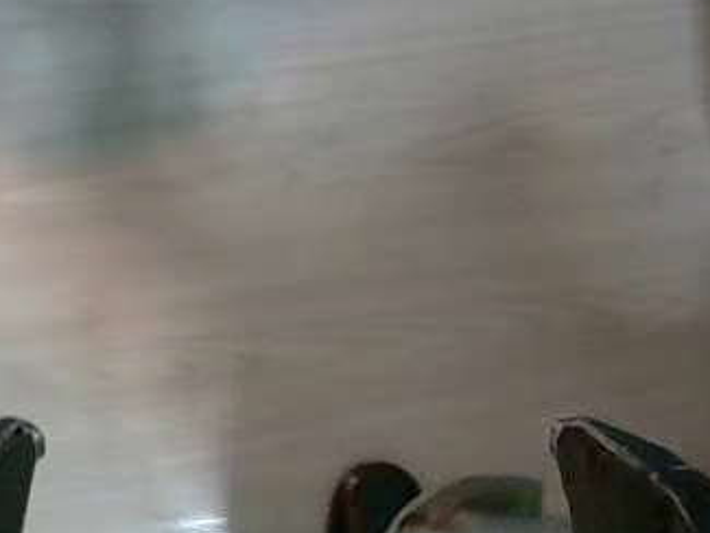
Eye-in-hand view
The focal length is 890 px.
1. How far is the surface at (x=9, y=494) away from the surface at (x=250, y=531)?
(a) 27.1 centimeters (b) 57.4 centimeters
(b)
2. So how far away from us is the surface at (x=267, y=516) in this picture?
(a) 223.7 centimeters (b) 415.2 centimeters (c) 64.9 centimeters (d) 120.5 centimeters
(c)
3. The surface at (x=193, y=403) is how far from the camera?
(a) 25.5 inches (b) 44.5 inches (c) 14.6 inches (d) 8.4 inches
(a)
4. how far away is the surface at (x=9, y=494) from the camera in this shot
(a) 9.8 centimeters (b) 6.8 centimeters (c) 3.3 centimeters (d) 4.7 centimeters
(a)
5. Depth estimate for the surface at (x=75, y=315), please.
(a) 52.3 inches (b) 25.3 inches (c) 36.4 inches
(b)
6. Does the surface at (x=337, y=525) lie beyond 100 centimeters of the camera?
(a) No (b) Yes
(a)
